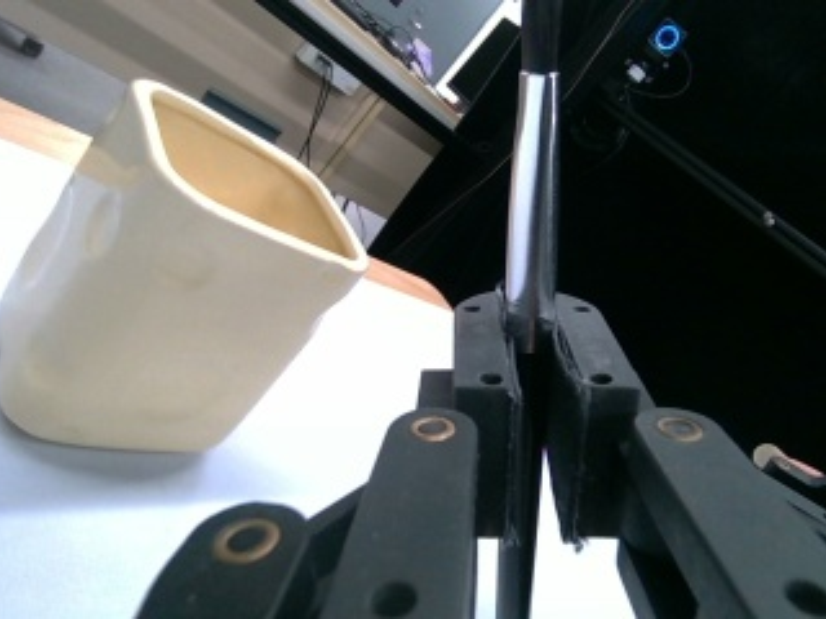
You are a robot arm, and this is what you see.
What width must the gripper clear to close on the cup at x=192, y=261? 0.095m
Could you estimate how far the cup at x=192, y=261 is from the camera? 0.163m
